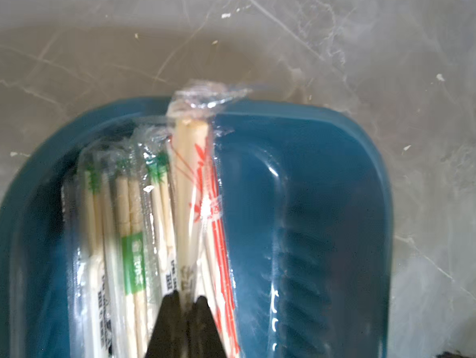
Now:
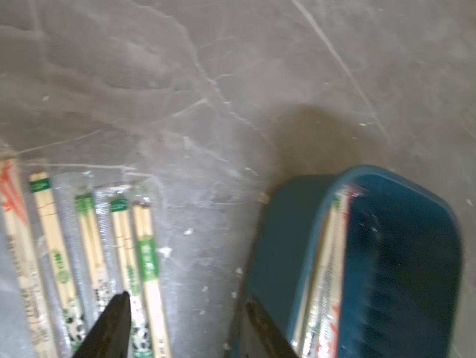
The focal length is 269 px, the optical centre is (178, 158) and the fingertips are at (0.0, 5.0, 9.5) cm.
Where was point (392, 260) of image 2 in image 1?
[308, 210]
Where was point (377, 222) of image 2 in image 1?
[275, 161]
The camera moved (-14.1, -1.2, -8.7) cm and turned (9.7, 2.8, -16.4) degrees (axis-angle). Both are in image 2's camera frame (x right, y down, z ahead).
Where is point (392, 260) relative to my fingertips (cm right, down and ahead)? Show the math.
In image 1: (308, 210)
Lens distortion: small
Without the rotation = (308, 210) rotated by (-9.7, -2.8, 16.4) degrees = (272, 292)
Parallax in x = 272 − 392 = -120 px
Pixels from centre = 272 − 178 = 94 px
Depth = (focal length × move right − pixels from centre × move ahead) ÷ parallax = (269 × (-14.1) − 94 × (-8.7)) ÷ (-120) = (-3792.9 − (-817.8)) ÷ (-120) = -2975.1 ÷ (-120) = 24.8 cm
Right of the camera ≈ 19.7 cm
Down from the camera ≈ 8.8 cm
From the fingertips = (right, down, depth) − fingertips = (19.7, 8.8, 24.8) − (0.0, 5.0, 9.5) = (19.7, 3.8, 15.3) cm
If I closed now, would that point be between the fingertips? no
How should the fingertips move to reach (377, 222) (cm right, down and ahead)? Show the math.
In image 1: (275, 161)
Lens distortion: small
Without the rotation = (275, 161) rotated by (-9.7, -2.8, 16.4) degrees = (251, 232)
Parallax in x = 251 − 377 = -126 px
Pixels from centre = 251 − 178 = 73 px
Depth = (focal length × move right − pixels from centre × move ahead) ÷ parallax = (269 × (-14.1) − 73 × (-8.7)) ÷ (-126) = (-3792.9 − (-635.1)) ÷ (-126) = -3157.8 ÷ (-126) = 25.1 cm
Right of the camera ≈ 18.5 cm
Down from the camera ≈ 5.6 cm
From the fingertips = (right, down, depth) − fingertips = (18.5, 5.6, 25.1) − (0.0, 5.0, 9.5) = (18.5, 0.6, 15.6) cm
If I closed now, would that point be between the fingertips? no
